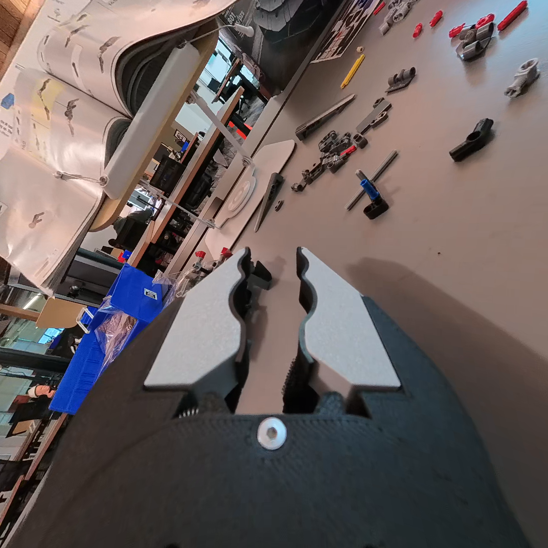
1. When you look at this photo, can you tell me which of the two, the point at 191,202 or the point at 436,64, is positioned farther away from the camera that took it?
point at 191,202
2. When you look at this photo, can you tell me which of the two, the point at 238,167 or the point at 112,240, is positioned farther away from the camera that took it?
point at 112,240
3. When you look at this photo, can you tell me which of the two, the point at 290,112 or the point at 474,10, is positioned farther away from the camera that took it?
point at 290,112
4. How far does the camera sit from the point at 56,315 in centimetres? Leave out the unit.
174.9
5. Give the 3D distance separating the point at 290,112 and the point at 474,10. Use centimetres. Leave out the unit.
30.0
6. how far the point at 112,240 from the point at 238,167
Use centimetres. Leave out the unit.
340.7
